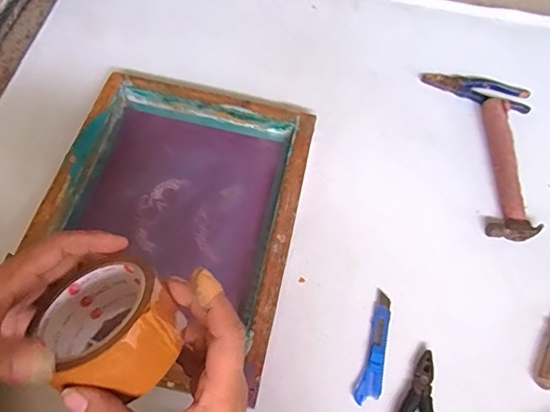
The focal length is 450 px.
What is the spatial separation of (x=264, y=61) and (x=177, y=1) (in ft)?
0.70

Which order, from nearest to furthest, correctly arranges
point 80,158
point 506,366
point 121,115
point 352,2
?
point 506,366 → point 80,158 → point 121,115 → point 352,2

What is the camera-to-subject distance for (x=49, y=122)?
29.65 inches

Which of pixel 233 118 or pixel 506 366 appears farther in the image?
pixel 233 118

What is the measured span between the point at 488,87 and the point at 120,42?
2.217ft

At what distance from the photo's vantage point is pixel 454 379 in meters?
0.59

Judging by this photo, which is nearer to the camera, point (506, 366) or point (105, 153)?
point (506, 366)

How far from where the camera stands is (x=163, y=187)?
2.311 ft

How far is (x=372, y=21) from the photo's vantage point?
876 millimetres

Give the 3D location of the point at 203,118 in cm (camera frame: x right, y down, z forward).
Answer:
(-12.1, -14.8, 76.4)

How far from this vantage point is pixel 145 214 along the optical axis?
0.68 m

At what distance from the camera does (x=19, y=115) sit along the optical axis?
753 mm

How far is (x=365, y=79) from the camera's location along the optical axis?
2.688 feet

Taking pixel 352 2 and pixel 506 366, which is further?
pixel 352 2

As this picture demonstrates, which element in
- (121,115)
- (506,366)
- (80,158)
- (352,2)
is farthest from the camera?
(352,2)

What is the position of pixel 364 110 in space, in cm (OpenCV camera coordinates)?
(15.8, -16.9, 79.3)

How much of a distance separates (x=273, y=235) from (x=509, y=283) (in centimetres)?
36.0

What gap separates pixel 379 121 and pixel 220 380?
0.60 m

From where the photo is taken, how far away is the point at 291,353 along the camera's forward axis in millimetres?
614

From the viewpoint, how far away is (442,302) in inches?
25.63

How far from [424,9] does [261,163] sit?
47.6 centimetres

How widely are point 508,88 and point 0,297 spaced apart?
0.85 metres

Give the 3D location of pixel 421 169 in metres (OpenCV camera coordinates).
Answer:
(0.241, -0.061, 0.741)
